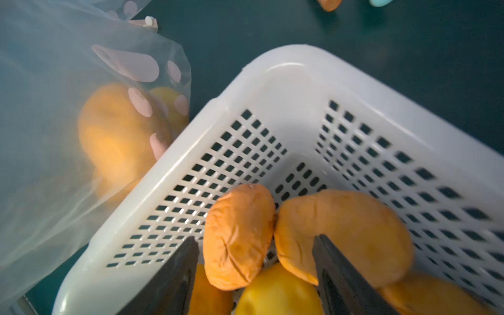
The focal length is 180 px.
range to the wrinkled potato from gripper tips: 3.2 cm
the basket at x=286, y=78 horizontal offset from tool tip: Right 2.1 cm
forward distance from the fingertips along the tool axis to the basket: 6.0 cm
